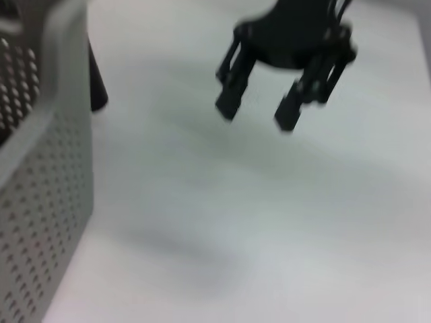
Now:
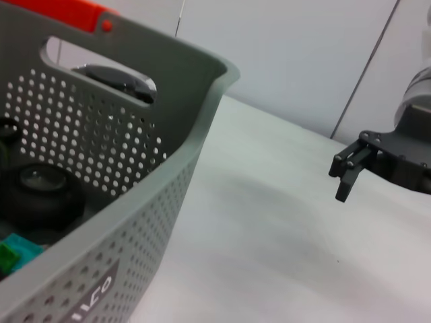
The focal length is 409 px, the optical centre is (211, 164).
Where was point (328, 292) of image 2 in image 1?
[287, 184]
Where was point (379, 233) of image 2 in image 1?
[348, 96]
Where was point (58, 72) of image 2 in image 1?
out of view
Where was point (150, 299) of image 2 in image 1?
[92, 243]
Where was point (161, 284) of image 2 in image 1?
[102, 222]
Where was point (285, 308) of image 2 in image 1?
[239, 215]
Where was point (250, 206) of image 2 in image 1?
[200, 99]
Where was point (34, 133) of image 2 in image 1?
out of view
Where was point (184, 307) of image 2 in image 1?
[129, 242]
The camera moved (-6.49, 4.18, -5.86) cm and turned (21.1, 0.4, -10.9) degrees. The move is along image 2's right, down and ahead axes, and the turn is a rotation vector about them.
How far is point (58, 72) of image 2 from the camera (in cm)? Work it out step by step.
Same point in image 1: out of view, so can't triangulate
Estimated depth ≈ 36.4 cm
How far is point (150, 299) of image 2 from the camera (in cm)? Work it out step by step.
Same point in image 1: (92, 243)
Lens distortion: small
Corrected for the turn = (92, 243) rotated by (-21.1, -0.4, 10.9) degrees = (41, 389)
Disparity in x = 41 − 150 = -109 px
Pixels from centre = 41 − 211 = -170 px
Depth = (focal length × move right − pixels from centre × move ahead) / disparity = (409 × (-6.49) − (-170) × (-5.86)) / (-109) = (-2654.41 − 996.2) / (-109) = -3650.61 / (-109) = 33.5 cm
